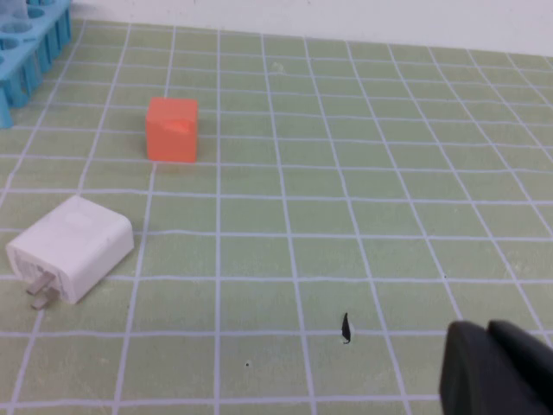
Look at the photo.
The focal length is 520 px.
the orange cube_width = 3.7 cm.
camera range to the white charger plug = 29.1 cm.
the orange cube distance from viewpoint = 38.9 cm.
